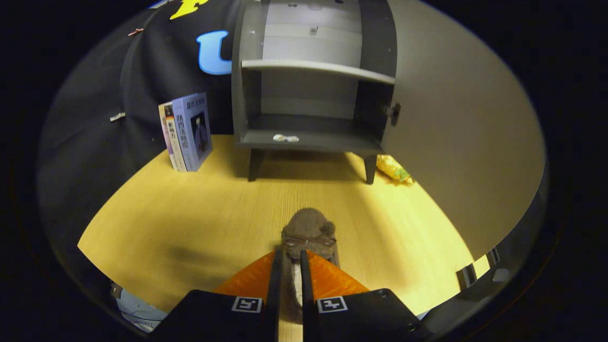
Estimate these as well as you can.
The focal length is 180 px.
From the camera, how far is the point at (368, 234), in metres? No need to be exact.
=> 0.30
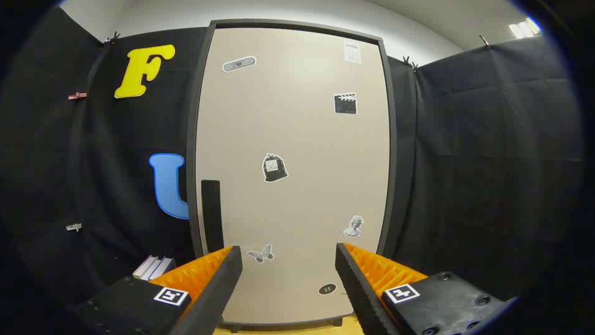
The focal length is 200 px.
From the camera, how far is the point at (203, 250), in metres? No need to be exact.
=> 0.32
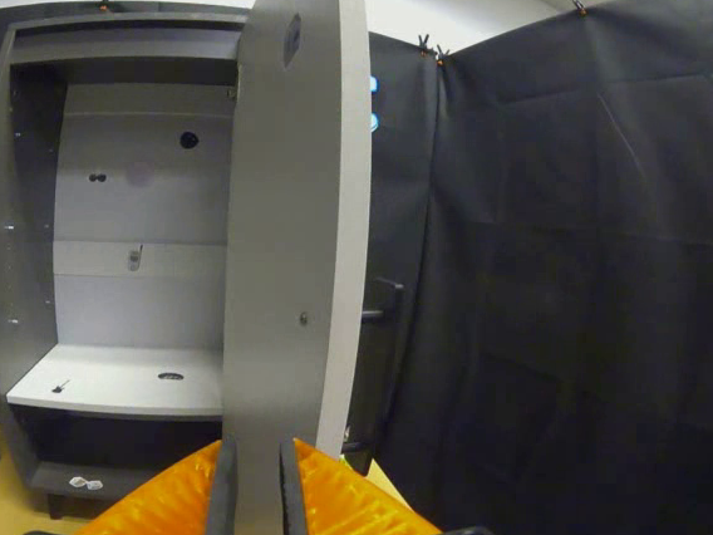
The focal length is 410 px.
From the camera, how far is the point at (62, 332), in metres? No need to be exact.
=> 0.65
